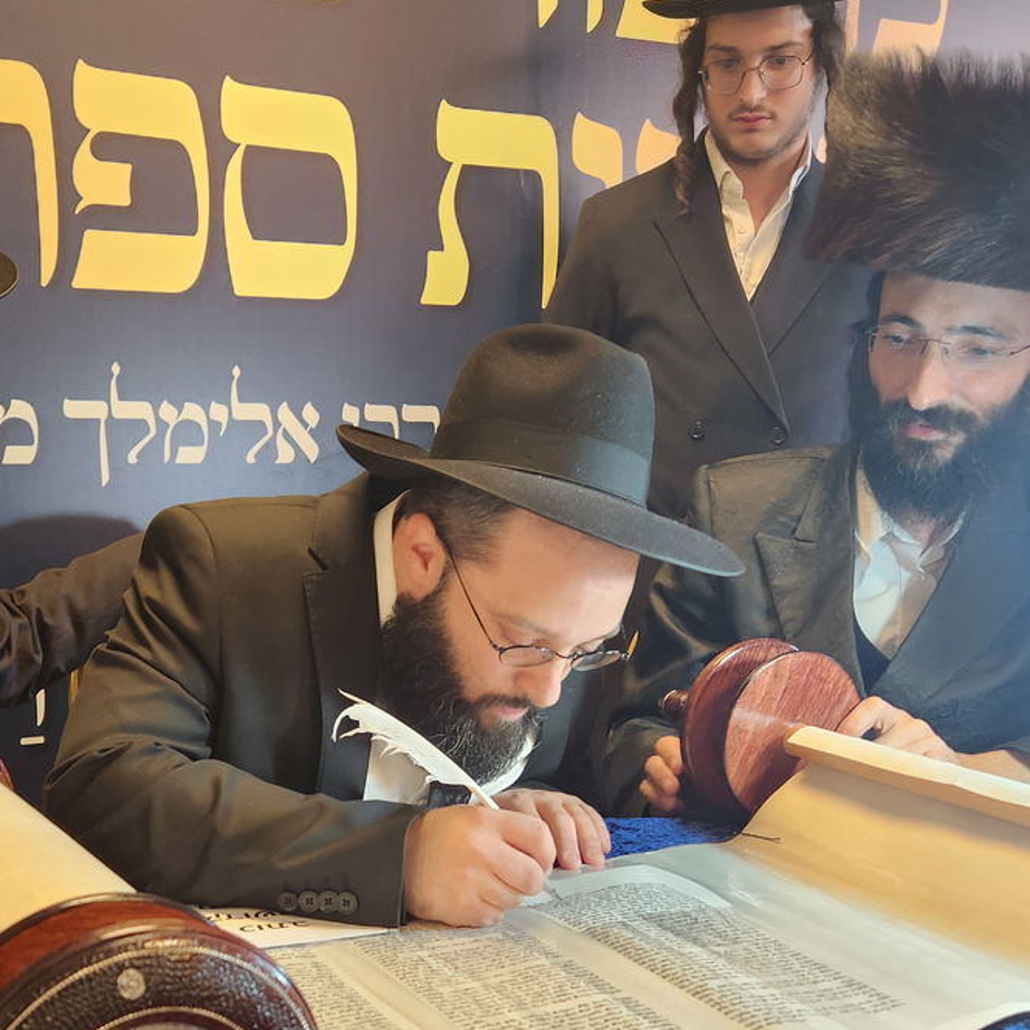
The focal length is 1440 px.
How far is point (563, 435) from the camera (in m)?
1.140
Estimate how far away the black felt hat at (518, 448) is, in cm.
121.5
